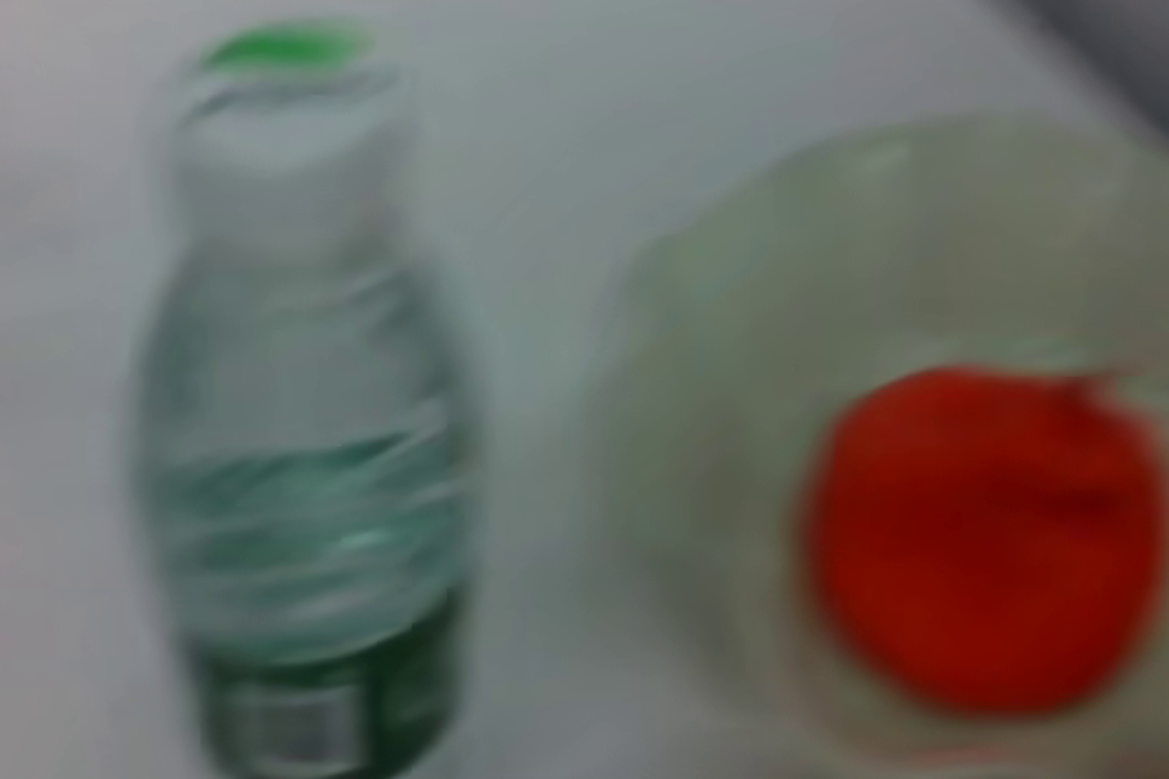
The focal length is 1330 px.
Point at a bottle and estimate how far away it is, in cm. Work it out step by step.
Location: (304, 463)
Edges: (137, 434), (472, 434)
Size in pixels = 472 − 137 = 335 px
True size ≈ 5.3 cm
Depth = focal length × true size ÷ size in pixels = 1330 × 5.3 ÷ 335 = 21.0 cm
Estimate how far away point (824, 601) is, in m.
0.309
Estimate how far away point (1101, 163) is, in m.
0.367
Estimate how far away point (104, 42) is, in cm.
46.8
